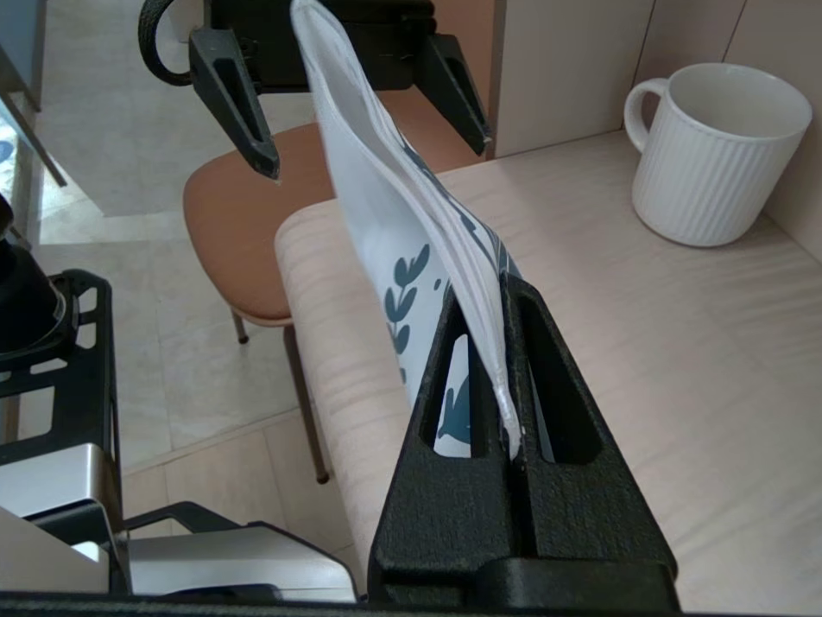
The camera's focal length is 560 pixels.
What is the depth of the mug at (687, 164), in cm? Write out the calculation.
Real size ≈ 12.8 cm
Edge pixels: (650, 229), (745, 66)
Apparent size = √((745 − 650)² + (229 − 66)²) = 189 px
Distance from the camera = focal length × real size / apparent size = 560 × 12.8 / 189 = 37.9 cm
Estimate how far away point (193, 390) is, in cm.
129.2
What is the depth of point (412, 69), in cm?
30.8
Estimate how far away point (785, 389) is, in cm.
33.0
